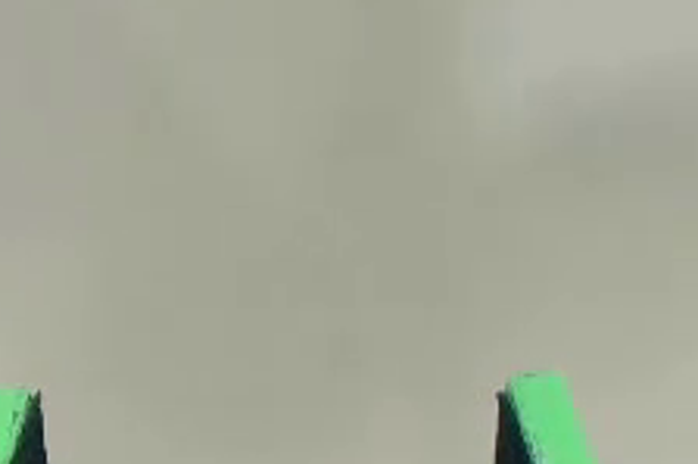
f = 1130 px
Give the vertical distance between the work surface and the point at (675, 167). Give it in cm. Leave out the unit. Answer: 0.0
